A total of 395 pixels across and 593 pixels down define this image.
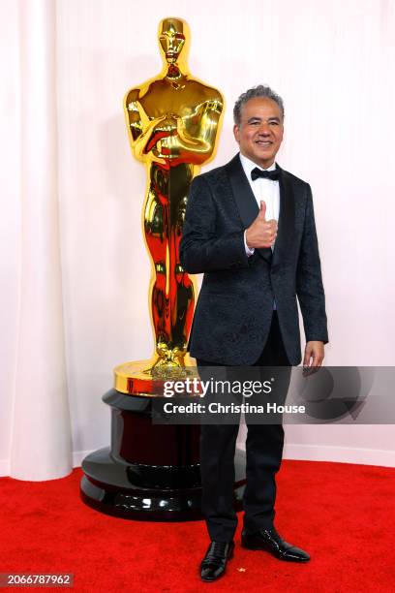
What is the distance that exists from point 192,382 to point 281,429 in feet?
1.94

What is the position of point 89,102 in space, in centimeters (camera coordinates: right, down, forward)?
(-51, -91, 332)

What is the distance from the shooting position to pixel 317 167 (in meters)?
3.44

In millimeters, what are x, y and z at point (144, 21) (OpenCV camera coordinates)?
(-253, -1317, 3377)

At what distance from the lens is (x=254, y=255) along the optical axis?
211cm

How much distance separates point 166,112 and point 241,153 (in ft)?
2.38

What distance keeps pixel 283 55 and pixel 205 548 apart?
7.62ft

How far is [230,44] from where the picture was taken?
344cm

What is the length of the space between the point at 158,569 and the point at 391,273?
185 centimetres

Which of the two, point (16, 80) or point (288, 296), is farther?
point (16, 80)

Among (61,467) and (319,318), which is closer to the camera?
(319,318)

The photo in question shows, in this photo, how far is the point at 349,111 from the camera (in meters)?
3.38

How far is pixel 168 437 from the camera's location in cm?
269

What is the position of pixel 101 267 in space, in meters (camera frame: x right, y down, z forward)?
(-0.46, -0.14, 3.39)

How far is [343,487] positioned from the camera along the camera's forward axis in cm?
300

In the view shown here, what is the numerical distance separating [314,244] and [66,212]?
4.78ft

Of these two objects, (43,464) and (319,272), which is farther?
(43,464)

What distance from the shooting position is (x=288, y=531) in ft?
8.16

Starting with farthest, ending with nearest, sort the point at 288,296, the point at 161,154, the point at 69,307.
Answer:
the point at 69,307, the point at 161,154, the point at 288,296

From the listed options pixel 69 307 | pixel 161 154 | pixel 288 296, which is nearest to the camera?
pixel 288 296

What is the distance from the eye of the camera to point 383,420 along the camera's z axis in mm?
3416

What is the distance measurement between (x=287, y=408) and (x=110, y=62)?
1.91 m

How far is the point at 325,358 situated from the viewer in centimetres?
348
